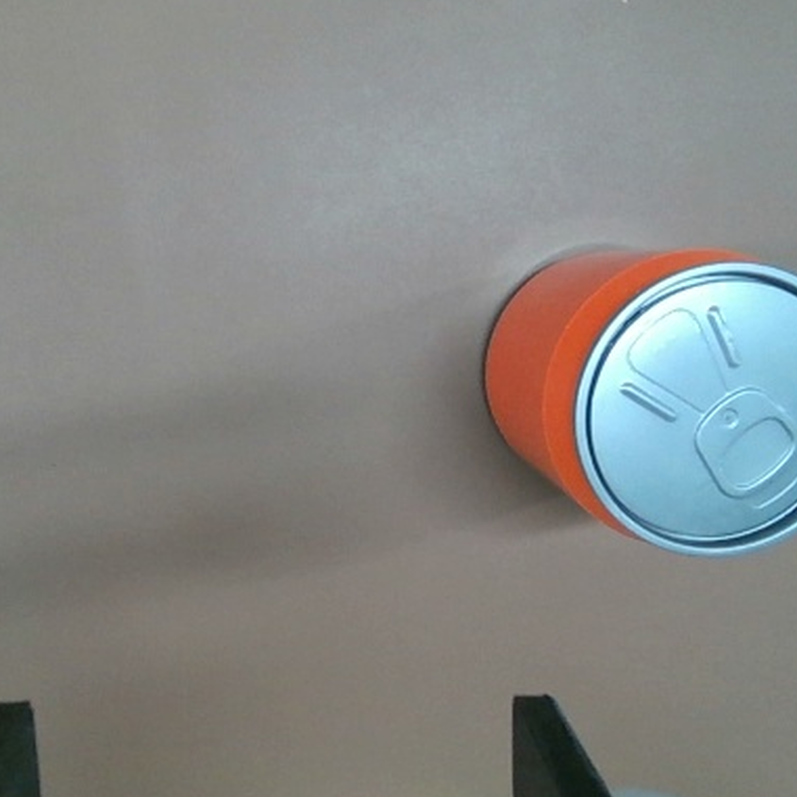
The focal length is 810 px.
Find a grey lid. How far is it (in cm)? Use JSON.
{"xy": [726, 392], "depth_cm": 44.5}
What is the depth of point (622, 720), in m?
0.680
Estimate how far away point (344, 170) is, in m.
0.603
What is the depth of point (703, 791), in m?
0.692
